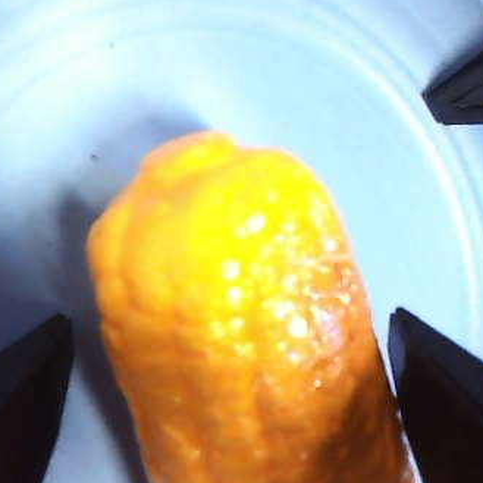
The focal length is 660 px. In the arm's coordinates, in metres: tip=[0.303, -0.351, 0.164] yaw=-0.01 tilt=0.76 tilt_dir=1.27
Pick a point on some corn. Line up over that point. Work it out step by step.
Corn: pixel (244, 347)
Where the gripper would land: (238, 329)
Gap right in the picture ≈ -0.005 m
Gap up in the picture ≈ -0.006 m
Picture right, in the arm's axes = (cos(yaw), sin(yaw)) = (cos(-0.01), sin(-0.01)) = (1.000, -0.010)
Picture up, in the arm's axes = (-sin(yaw), cos(yaw)) = (0.010, 1.000)
Move = gap right × picture right + gap up × picture up = -0.005 × (1.000, -0.010) + (-0.006) × (0.010, 1.000) = (-0.005, -0.006) m
Target = tip + move = (0.303, -0.351) + (-0.005, -0.006) = (0.298, -0.357) m
Distance to move = √((-0.005)² + (-0.006)²) = 0.008 m
Already lined up (within 0.02 m)? 0.008 < 0.02, so yes
